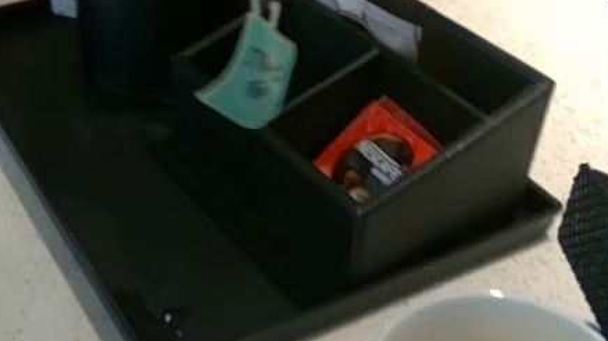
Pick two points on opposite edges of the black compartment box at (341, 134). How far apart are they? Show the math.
Actual size ≈ 16.6 cm
Edges: (217, 209), (490, 45)
Apparent size = √((490 - 217)² + (209 - 45)²) = 318 px
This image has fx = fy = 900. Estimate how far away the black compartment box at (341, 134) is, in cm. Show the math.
Distance from the camera = focal length × actual size / apparent size = 900 × 16.6 / 318 = 47.0 cm
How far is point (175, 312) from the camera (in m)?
0.438
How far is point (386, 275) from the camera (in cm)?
44.2
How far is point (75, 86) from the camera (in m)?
0.598
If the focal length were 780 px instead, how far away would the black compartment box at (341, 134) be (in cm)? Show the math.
Distance from the camera = focal length × actual size / apparent size = 780 × 16.6 / 318 = 40.7 cm
